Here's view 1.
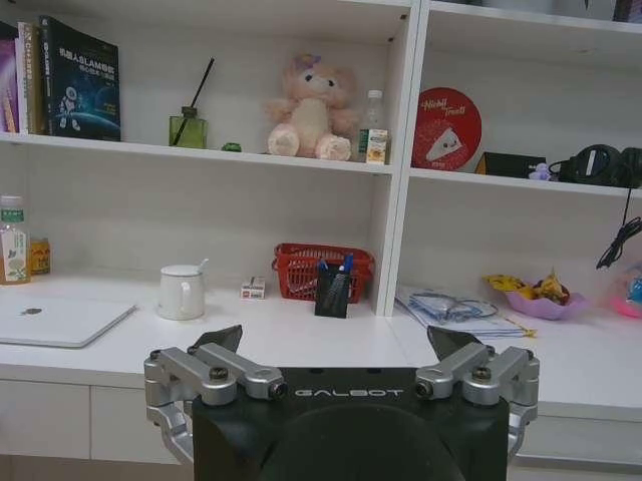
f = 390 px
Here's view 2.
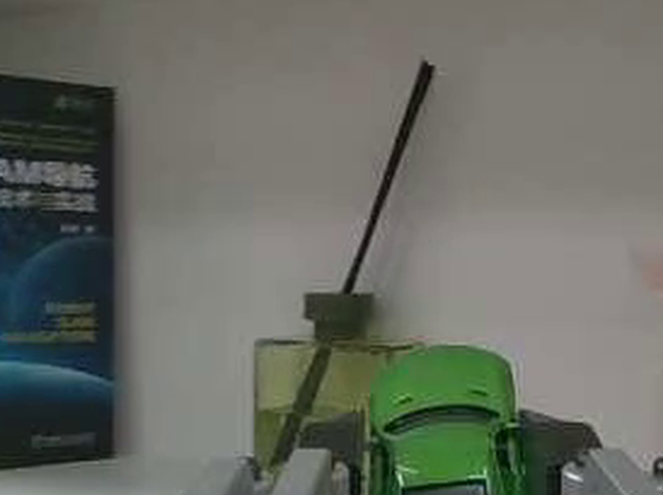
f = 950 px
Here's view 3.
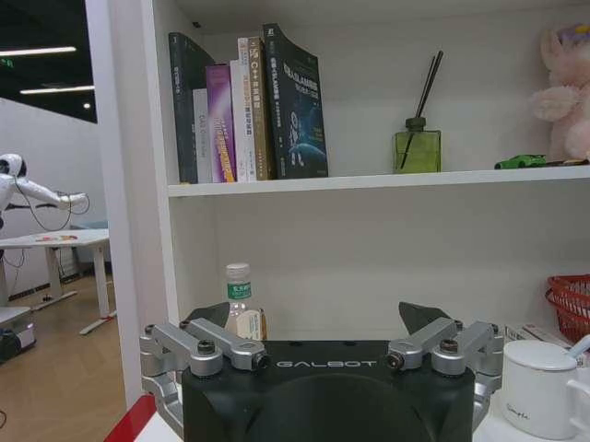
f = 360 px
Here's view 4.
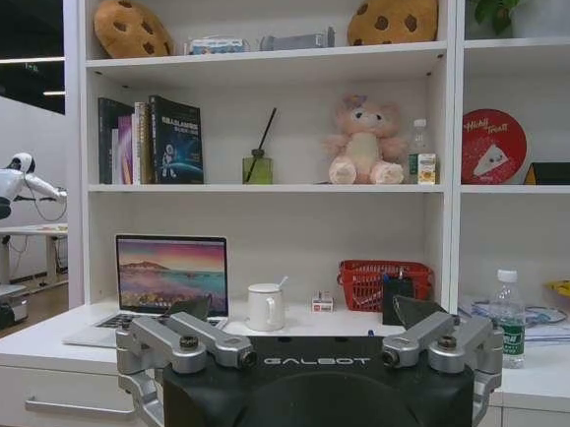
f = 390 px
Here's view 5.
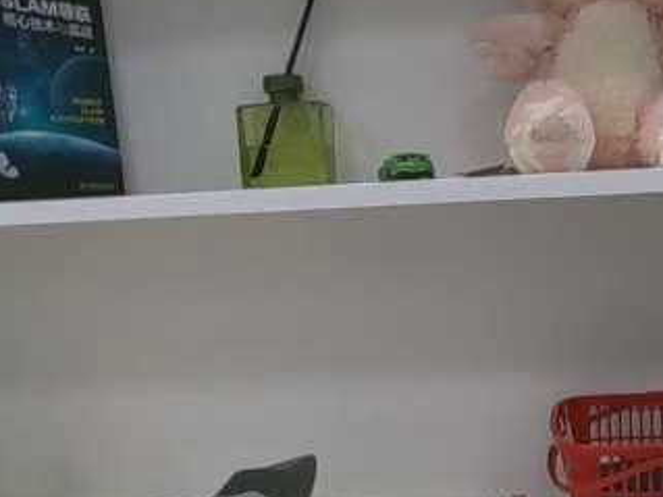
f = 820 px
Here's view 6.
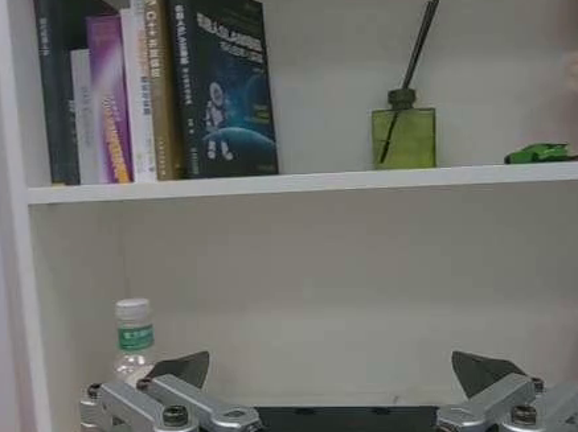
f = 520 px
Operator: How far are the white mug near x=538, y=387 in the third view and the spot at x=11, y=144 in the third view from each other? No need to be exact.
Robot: Best guess: 522 centimetres.
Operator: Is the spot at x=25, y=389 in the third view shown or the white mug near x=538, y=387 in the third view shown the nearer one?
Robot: Looks like the white mug near x=538, y=387 in the third view shown.
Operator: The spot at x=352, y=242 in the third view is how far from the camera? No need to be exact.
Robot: The camera is 82 centimetres from the spot at x=352, y=242 in the third view.
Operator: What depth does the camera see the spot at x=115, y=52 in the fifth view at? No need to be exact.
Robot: Roughly 93 centimetres from the viewpoint.
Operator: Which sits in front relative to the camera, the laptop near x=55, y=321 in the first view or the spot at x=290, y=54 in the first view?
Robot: The laptop near x=55, y=321 in the first view is the nearer one.
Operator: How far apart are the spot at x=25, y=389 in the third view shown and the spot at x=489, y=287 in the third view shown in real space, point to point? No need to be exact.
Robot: Roughly 255 centimetres.
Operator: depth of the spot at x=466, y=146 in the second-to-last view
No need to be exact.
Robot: About 85 centimetres from the camera.
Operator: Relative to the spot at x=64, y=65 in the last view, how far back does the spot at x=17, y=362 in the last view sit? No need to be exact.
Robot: About 23 centimetres.
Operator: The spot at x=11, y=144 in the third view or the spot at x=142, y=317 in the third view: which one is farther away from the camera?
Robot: It's the spot at x=11, y=144 in the third view.
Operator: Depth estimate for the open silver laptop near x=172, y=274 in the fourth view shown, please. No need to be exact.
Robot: Close to 97 centimetres.
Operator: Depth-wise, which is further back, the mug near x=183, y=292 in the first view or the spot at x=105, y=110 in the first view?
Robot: The spot at x=105, y=110 in the first view is further.
